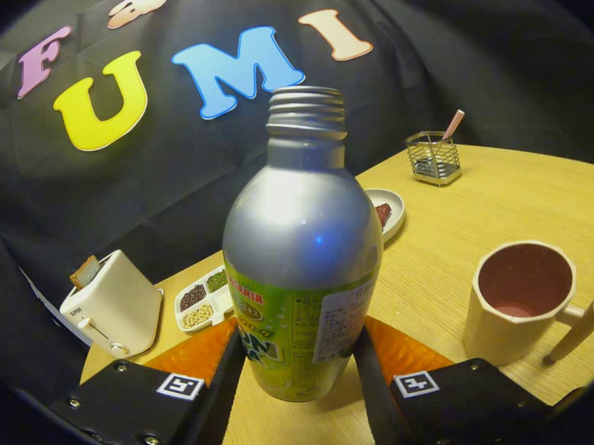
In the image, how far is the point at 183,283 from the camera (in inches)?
20.60

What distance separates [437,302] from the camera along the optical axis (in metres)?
0.250

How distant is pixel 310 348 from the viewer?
0.095 meters

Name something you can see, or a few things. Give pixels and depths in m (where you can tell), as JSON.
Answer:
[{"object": "light wooden table", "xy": [494, 202], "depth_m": 0.349}, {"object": "wooden peg handle", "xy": [583, 326]}, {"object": "orange textured coaster", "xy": [193, 351], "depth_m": 0.098}, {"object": "wire holder", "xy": [434, 159]}, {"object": "small white plate", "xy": [389, 210], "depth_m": 0.441}]

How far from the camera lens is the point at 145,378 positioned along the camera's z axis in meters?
0.063

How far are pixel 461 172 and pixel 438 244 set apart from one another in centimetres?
26.8

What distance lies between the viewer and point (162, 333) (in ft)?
1.218

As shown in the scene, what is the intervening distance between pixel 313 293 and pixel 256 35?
906mm

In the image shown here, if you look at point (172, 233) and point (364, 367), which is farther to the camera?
point (172, 233)

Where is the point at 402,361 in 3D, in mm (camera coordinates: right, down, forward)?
(45, 69, 87)

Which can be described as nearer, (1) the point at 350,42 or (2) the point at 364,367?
(2) the point at 364,367

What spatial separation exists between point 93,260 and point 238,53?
30.01 inches

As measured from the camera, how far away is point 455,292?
0.250 m

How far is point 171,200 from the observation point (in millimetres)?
617

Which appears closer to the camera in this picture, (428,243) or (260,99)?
(428,243)

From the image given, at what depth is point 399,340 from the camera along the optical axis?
0.105m

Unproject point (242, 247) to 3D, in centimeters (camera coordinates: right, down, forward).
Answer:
(-1.8, 0.9, 8.2)

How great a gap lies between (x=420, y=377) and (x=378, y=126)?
0.924 m
